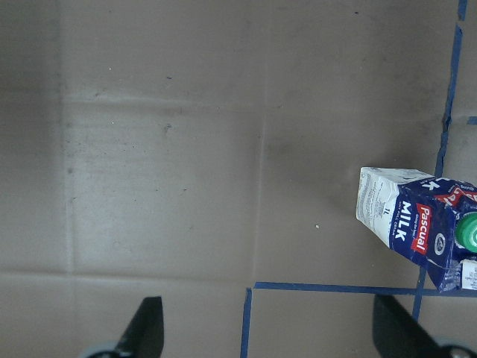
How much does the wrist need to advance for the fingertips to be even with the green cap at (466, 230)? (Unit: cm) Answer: 11.1 cm along the approach axis.
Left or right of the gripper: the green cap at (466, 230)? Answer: I'd say right.
